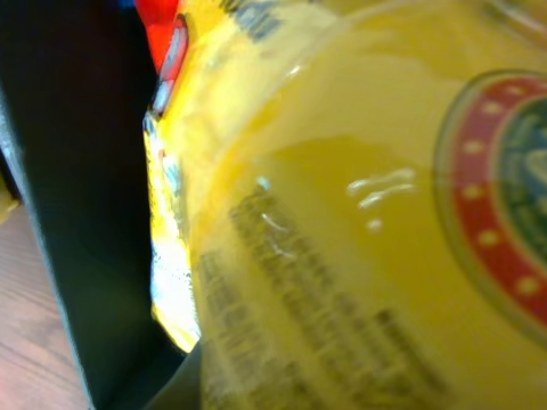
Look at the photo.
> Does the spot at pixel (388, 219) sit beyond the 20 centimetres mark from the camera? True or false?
False
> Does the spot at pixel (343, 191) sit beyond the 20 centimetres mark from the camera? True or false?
False
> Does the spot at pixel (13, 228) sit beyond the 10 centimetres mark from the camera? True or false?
True
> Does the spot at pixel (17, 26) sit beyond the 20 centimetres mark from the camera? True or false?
False
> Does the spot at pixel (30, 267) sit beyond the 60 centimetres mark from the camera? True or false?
False
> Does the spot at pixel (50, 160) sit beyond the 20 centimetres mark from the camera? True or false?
False
